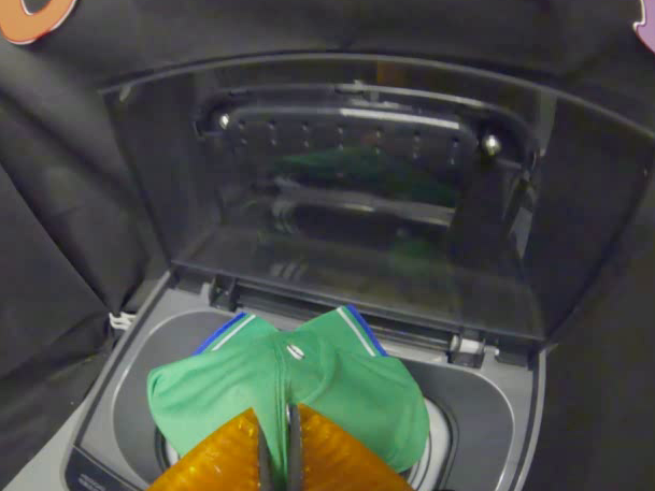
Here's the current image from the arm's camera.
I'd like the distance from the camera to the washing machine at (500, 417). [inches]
around 9.0in
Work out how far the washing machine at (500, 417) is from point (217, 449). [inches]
around 9.4in
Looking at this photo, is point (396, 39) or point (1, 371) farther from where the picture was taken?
point (1, 371)
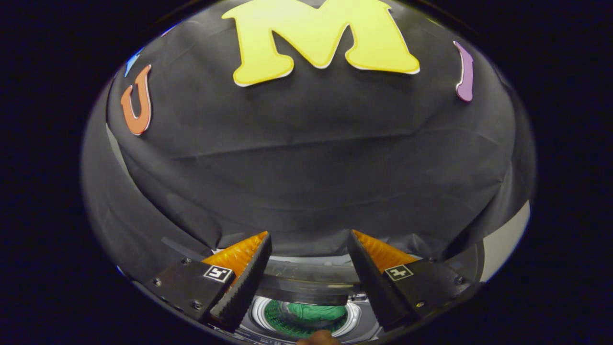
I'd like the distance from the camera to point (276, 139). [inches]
around 13.8in
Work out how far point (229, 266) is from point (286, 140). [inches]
around 12.7in
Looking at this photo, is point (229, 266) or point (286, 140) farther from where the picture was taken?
point (286, 140)
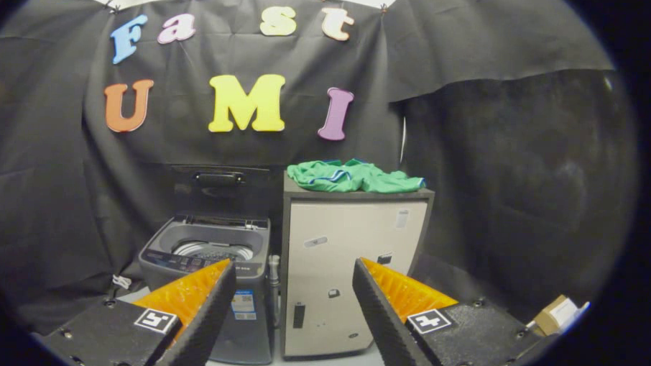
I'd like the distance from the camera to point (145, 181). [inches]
around 38.1in
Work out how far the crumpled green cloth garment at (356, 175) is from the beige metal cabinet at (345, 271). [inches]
around 11.9in
